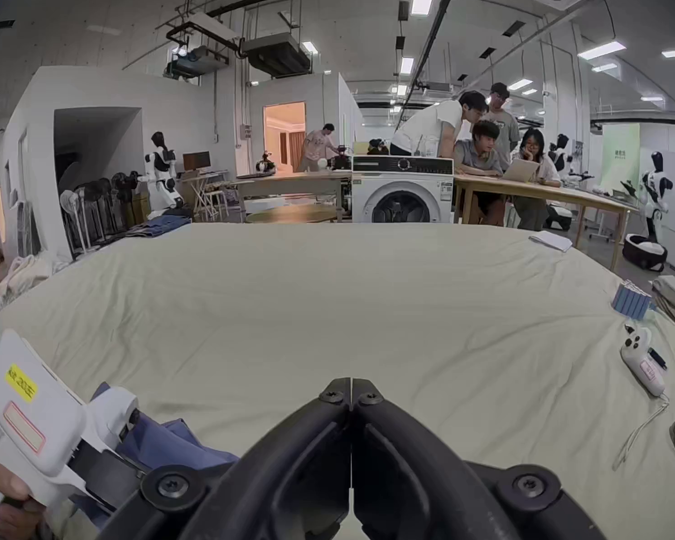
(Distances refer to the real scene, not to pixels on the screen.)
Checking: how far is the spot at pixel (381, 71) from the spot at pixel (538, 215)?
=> ~7.82 m
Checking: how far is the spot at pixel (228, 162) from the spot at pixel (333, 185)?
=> ~5.05 m
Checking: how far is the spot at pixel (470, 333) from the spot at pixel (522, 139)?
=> ~2.27 m
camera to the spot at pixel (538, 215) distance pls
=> ~1.72 m
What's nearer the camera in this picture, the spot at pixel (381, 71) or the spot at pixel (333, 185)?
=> the spot at pixel (333, 185)
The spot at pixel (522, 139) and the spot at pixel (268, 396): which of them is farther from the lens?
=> the spot at pixel (522, 139)
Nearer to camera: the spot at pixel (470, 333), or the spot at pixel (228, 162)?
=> the spot at pixel (470, 333)
